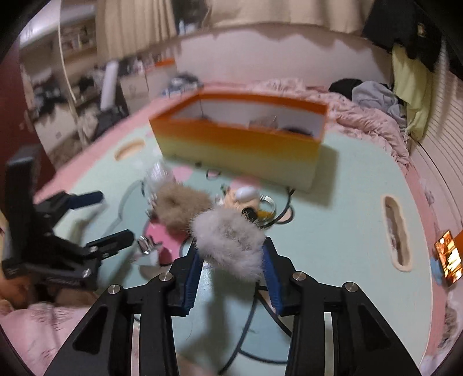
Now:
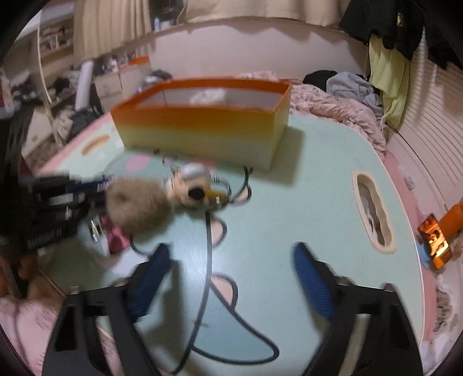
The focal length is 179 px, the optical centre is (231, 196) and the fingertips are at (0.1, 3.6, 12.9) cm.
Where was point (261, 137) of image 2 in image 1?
[305, 162]
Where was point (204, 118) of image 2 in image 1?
[253, 141]
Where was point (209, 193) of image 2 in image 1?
[259, 214]
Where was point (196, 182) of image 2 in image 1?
[249, 204]
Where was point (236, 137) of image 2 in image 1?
[283, 161]
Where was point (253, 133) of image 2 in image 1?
[299, 158]
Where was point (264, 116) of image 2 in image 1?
[311, 143]
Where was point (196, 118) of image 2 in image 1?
[244, 139]
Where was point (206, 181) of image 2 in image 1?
[257, 202]
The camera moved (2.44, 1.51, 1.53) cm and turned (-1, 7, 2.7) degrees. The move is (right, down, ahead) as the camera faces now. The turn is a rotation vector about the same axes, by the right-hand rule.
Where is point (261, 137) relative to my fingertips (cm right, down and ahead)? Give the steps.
In image 1: (305, 162)
Lens distortion: small
Without the rotation = (305, 162) rotated by (1, -7, -2.7) degrees = (279, 157)
Disparity in y = 157 - 137 = 20 px
Pixels from centre = 157 - 196 = -39 px
Depth = (focal length * move down - pixels from centre * move ahead) / disparity = (179 * 1.51 - (-39) * 1.53) / 20 = (270.29 - (-59.67)) / 20 = 329.96 / 20 = 16.5 cm
Right of the camera ~ 2.9 cm
Down from the camera ~ -5.7 cm
Offset = (right, down, depth) - fingertips = (2.9, -5.7, 16.5) - (0.1, 3.6, 12.9) = (2.8, -9.3, 3.6) cm
Would the fingertips close on that exact spot? no
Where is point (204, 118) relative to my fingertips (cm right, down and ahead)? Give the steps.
In image 1: (253, 141)
Lens distortion: too large to triangulate
Estimated depth ~ 16.2 cm
Right of the camera ~ -2.6 cm
Down from the camera ~ -7.6 cm
Offset = (right, down, depth) - fingertips = (-2.6, -7.6, 16.2) - (0.1, 3.6, 12.9) = (-2.7, -11.2, 3.3) cm
Would the fingertips close on that exact spot? no
